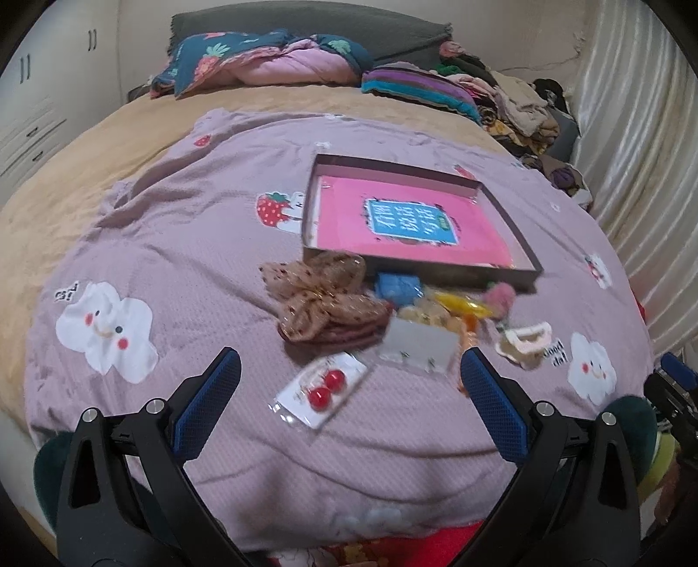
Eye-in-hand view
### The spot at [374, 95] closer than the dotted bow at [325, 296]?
no

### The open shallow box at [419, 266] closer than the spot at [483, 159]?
yes

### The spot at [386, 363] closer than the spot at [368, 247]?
yes

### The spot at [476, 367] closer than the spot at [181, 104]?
yes

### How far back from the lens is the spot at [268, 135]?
19.1 inches

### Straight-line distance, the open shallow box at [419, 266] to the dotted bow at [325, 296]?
3.9 inches

